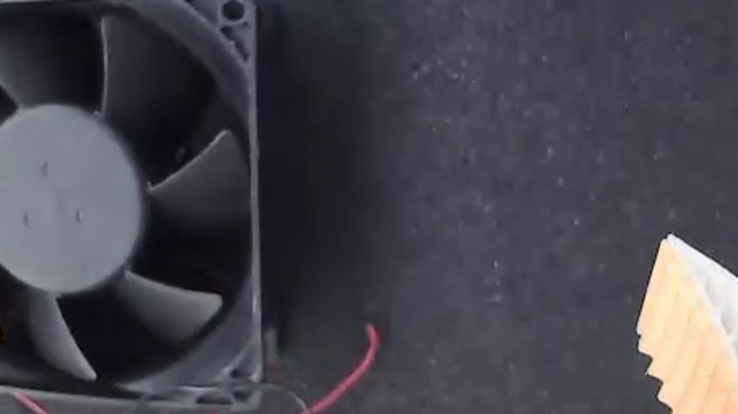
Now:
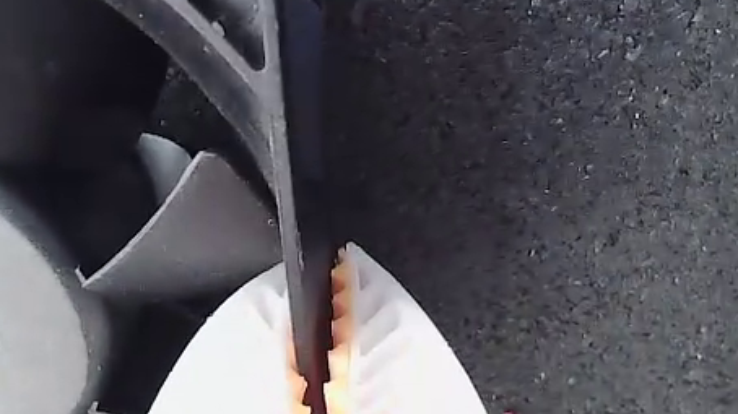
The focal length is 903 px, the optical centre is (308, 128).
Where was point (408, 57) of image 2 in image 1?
[315, 98]
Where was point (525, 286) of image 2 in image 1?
[381, 228]
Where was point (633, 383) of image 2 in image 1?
[454, 298]
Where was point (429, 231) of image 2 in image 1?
[327, 194]
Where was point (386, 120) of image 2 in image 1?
[303, 132]
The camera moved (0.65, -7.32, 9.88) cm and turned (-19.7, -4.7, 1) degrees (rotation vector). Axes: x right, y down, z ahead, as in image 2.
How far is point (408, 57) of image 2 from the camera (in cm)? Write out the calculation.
In image 1: (315, 98)
Lens distortion: small
Without the rotation = (315, 98) rotated by (19.7, 4.7, -1) degrees = (390, -231)
Parallax in y = -231 - 57 = -288 px
Pixels from centre = -231 - 128 = -359 px
Depth = (focal length * move down - pixels from centre * move ahead) / parallax = (903 * (-7.32) - (-359) * 9.88) / (-288) = (-6609.96 - (-3546.92)) / (-288) = -3063.04 / (-288) = 10.6 cm
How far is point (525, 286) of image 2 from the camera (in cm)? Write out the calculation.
In image 1: (381, 228)
Lens distortion: too large to triangulate
Estimated depth: about 11.8 cm
